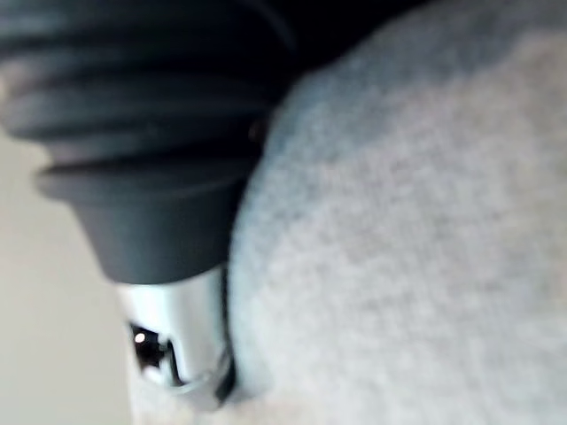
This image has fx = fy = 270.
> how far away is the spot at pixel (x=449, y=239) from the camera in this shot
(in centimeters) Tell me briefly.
From where the picture was taken, the spot at pixel (x=449, y=239) is about 8 cm away.
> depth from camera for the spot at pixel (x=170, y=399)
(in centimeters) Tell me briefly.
The distance between the lens and the spot at pixel (x=170, y=399) is 10 cm.
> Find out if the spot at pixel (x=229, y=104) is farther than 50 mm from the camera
Yes.
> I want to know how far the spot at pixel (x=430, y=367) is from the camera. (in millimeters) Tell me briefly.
The spot at pixel (x=430, y=367) sits 84 mm from the camera.
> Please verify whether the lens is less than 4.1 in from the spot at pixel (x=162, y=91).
Yes.
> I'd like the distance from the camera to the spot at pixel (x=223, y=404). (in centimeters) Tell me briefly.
In this image, the depth of the spot at pixel (x=223, y=404) is roughly 10 cm.
